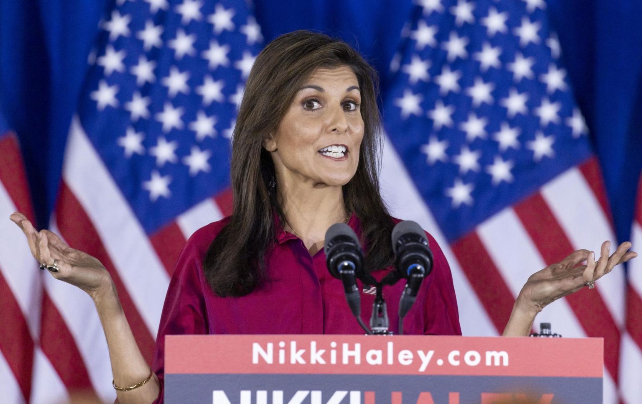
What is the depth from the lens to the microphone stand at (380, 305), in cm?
849.7
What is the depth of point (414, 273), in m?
8.482
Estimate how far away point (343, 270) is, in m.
8.486
